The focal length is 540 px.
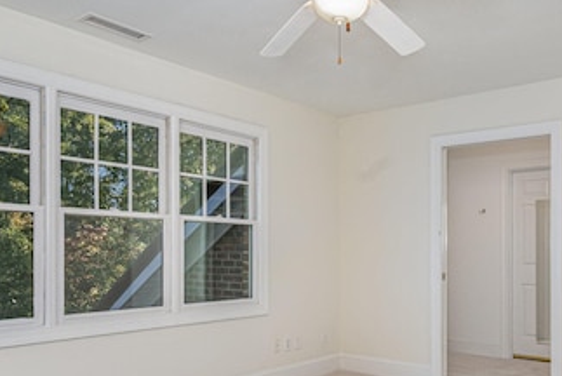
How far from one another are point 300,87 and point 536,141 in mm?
2957

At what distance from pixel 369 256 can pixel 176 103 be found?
7.60 ft

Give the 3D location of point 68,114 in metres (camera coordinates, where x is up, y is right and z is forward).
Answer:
(0.44, -1.31, 3.55)

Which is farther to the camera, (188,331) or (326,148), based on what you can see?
(326,148)

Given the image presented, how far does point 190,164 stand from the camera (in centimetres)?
422

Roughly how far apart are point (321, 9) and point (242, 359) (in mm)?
2903

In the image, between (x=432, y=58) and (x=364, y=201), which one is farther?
(x=364, y=201)

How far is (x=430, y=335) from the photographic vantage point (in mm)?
4673

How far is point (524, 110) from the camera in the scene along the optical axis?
432 centimetres

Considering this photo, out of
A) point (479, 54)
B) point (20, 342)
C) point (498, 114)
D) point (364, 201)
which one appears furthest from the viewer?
point (364, 201)

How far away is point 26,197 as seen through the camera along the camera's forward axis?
10.8ft

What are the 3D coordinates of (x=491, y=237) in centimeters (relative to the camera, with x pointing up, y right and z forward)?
(-59, 250, 623)

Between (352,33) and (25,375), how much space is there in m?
2.78

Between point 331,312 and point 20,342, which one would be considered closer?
point 20,342

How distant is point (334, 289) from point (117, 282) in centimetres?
234

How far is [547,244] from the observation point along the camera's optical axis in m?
6.00

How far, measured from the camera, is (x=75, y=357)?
10.9 feet

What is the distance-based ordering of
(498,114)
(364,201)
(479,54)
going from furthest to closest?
(364,201), (498,114), (479,54)

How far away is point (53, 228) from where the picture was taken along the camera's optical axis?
11.0ft

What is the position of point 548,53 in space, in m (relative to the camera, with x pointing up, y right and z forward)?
(0.89, 1.80, 3.64)

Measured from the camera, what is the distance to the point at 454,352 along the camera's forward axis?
619 cm

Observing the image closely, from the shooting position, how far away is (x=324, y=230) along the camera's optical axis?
5258mm

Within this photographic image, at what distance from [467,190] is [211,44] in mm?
3997
